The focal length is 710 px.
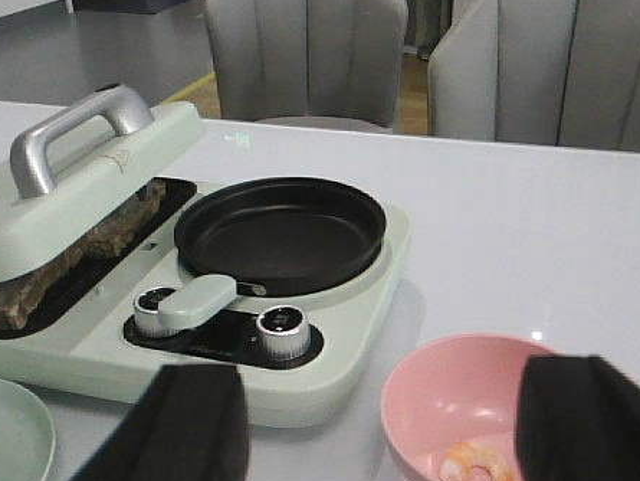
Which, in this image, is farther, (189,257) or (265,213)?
(265,213)

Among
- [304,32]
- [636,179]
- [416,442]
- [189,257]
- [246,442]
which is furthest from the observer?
[304,32]

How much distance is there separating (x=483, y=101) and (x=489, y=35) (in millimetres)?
118

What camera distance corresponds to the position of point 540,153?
0.855m

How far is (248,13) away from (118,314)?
1.372 m

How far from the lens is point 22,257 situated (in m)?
0.436

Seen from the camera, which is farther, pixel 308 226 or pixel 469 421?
pixel 308 226

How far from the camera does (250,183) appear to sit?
0.617 metres

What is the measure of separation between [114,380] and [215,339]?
0.065 meters

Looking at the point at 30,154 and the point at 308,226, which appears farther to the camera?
the point at 308,226

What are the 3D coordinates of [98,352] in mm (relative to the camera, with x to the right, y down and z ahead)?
(-137, 69, 454)

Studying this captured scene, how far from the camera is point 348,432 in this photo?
0.464 metres

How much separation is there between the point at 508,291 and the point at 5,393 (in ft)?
1.271

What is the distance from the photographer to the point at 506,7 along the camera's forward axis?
125.0 cm

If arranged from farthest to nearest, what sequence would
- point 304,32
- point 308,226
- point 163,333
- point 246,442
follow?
1. point 304,32
2. point 308,226
3. point 163,333
4. point 246,442

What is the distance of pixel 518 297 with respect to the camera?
58.9 cm

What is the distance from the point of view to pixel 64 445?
1.531 ft

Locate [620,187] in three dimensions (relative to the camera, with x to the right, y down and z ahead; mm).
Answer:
(332, -58, 766)

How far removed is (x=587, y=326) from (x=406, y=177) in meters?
0.307

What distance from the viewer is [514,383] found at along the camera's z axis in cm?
44.7

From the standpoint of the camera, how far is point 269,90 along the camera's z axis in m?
1.811

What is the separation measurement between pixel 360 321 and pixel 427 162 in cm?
41.4

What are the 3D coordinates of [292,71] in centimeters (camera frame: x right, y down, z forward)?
(-6.9, -43.2, 180.5)
